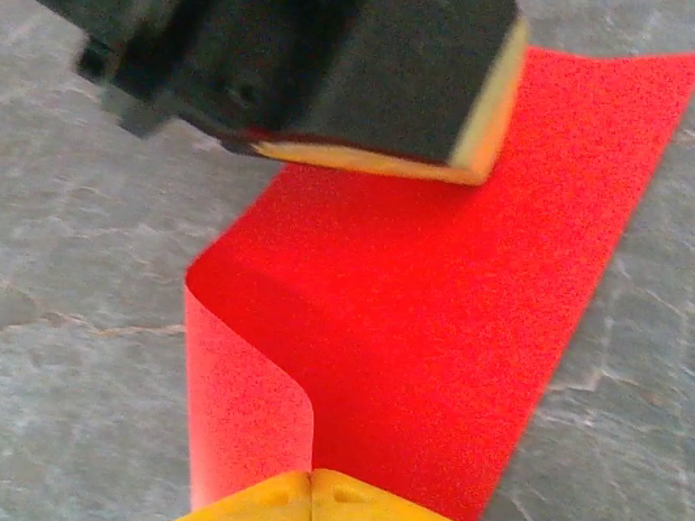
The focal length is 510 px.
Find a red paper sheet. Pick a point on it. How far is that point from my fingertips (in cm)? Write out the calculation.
Where the fingertips would meet: pixel (315, 495), depth ≈ 9.3 cm
Red paper sheet: pixel (382, 324), depth ≈ 13.1 cm
Ahead = object depth - fingertip depth = 13.1 - 9.3 = 3.8 cm
Right of the fingertips ≈ 1.7 cm
Down from the fingertips ≈ -3.0 cm
Total distance = sqrt(ahead^2 + right^2 + down^2) = sqrt(3.8^2 + 1.7^2 + (-3.0)^2) = 5.1 cm
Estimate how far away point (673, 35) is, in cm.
13.8
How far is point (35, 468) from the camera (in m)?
0.153
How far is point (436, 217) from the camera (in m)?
0.138
